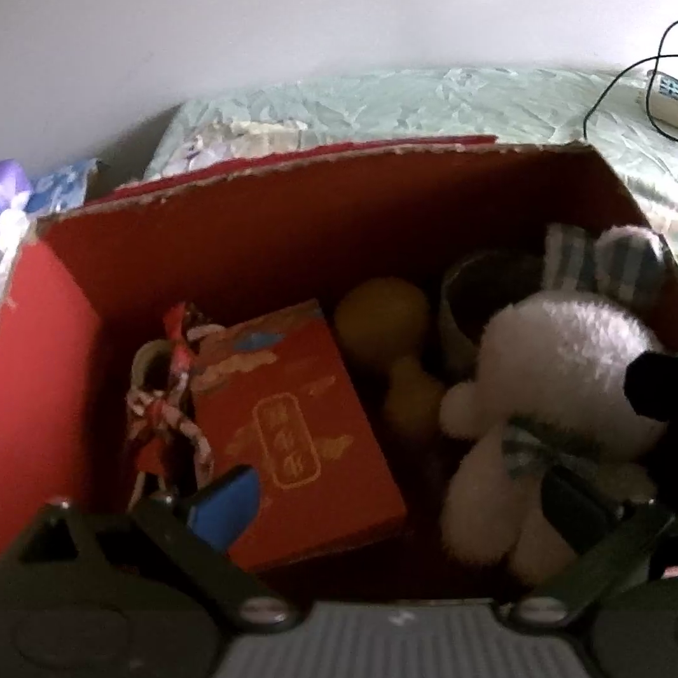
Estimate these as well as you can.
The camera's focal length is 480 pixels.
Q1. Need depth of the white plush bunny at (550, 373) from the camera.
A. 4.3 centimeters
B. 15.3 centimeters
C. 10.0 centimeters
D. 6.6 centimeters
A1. B

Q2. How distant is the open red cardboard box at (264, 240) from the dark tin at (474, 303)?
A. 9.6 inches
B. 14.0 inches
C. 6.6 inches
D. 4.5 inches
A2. D

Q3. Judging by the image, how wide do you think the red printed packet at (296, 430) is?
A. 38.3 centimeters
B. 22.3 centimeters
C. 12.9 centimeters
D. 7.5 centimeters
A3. D

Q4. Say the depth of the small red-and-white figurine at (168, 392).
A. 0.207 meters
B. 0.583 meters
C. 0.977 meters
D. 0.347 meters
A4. A

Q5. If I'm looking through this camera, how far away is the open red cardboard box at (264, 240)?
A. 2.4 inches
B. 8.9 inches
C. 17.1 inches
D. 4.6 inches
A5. B

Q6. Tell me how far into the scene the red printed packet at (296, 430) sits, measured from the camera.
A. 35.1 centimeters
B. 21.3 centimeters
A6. B

